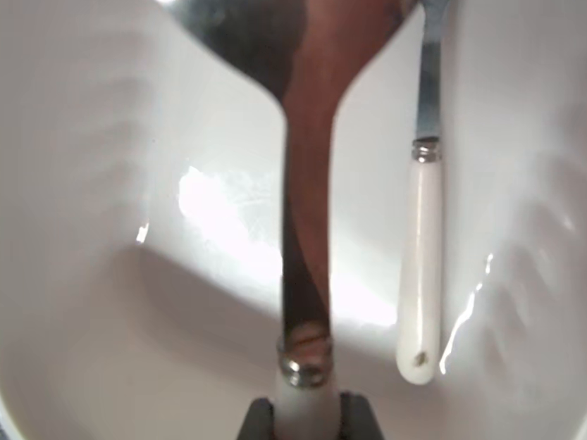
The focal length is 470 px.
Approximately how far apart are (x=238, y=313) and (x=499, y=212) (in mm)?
108

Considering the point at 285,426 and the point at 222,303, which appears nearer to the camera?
the point at 285,426

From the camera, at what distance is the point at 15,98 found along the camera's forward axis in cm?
12.3

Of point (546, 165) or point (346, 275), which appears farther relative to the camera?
point (346, 275)

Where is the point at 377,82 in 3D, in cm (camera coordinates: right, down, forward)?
(2.8, -4.3, 15.5)

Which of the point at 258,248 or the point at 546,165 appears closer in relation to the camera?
the point at 546,165

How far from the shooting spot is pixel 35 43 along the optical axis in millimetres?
123

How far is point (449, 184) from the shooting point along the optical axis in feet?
0.528

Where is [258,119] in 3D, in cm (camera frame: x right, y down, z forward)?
(-1.2, -3.4, 16.8)

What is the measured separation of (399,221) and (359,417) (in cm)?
9.2

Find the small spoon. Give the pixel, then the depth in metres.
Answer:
[420, 256], 0.169 metres

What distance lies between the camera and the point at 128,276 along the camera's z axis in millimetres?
205

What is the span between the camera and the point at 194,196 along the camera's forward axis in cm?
18.5

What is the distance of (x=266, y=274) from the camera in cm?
19.2

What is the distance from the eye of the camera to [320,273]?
3.12 inches

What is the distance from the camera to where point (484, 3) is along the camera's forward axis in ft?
0.452

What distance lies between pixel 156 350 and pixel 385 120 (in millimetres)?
134

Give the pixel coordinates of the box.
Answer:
[92,196]

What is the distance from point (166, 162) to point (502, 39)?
0.125 meters
